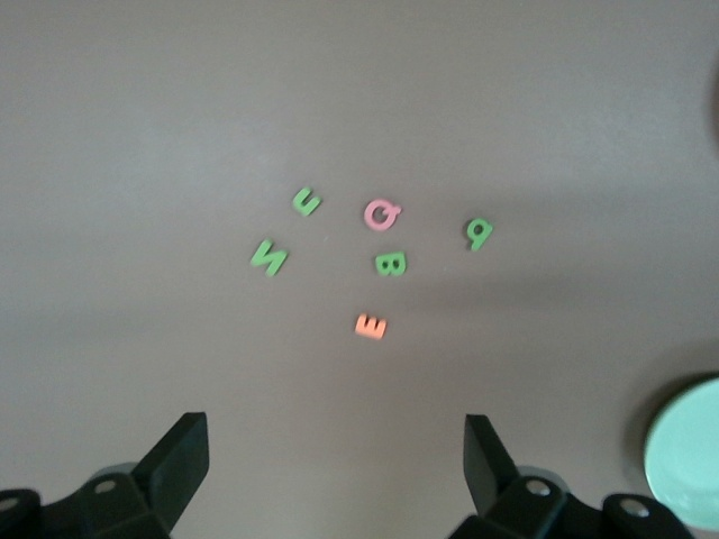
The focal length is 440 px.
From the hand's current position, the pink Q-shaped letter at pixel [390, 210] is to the right.
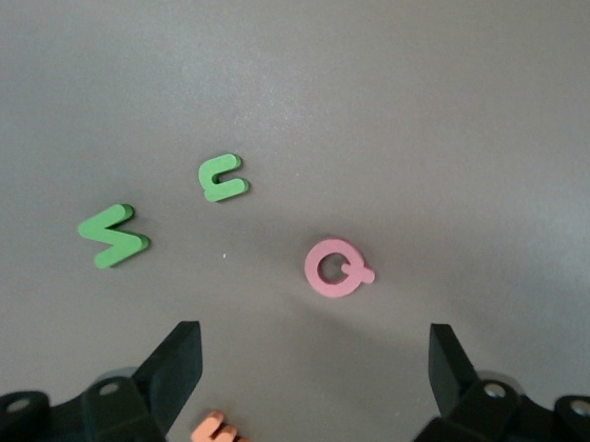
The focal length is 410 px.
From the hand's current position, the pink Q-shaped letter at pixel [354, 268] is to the right.
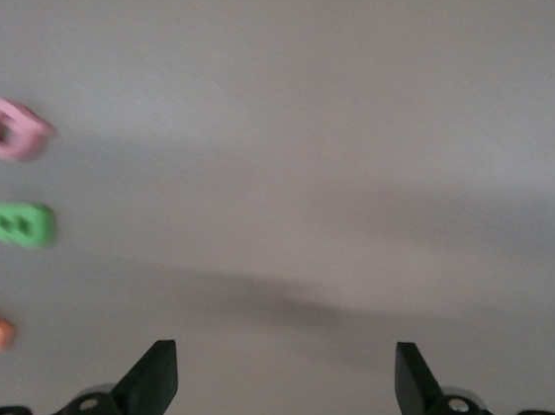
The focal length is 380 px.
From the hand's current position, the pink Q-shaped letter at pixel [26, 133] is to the left.
